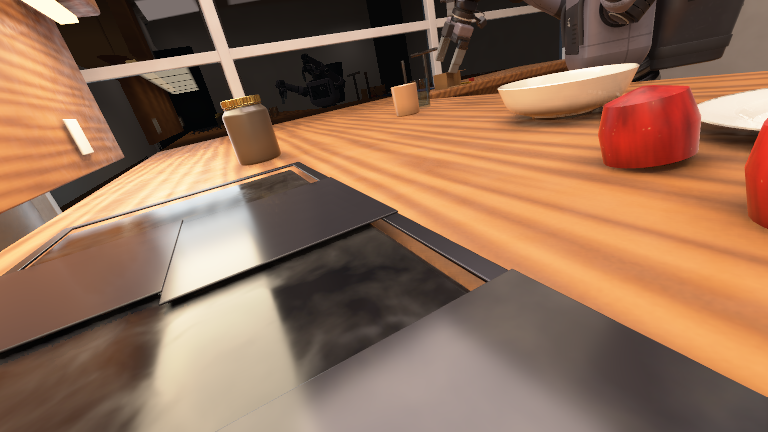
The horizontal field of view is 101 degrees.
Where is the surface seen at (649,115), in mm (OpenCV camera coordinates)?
(228, -86, 275)

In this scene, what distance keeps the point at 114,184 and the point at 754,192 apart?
1.260 meters

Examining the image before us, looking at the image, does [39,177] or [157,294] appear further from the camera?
[39,177]

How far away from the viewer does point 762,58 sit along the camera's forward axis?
2913 millimetres

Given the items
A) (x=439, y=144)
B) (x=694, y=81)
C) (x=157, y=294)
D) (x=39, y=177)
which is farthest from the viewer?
(x=39, y=177)

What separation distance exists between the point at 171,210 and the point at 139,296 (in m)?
0.268

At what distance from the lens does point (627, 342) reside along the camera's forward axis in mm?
113

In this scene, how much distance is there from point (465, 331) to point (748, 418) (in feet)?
0.261

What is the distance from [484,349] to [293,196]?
295mm

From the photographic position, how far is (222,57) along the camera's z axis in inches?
76.01

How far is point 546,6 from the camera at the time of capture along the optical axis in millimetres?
1255

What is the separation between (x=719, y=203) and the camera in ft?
0.725

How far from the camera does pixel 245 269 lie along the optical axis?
22.4 centimetres

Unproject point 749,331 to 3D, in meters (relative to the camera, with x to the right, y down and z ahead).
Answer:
(0.150, 0.047, 0.131)

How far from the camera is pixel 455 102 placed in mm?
1160

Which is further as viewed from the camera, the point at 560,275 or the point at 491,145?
the point at 491,145

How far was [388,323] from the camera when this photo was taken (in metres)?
0.153

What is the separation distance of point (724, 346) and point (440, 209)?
0.671 ft

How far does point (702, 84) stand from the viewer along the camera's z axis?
1.957 ft

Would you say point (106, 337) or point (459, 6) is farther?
point (459, 6)

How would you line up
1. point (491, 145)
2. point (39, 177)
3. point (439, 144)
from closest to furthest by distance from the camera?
point (491, 145) < point (439, 144) < point (39, 177)

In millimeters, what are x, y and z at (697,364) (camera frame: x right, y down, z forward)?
(100, 47, 101)

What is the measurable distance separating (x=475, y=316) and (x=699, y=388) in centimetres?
7.0
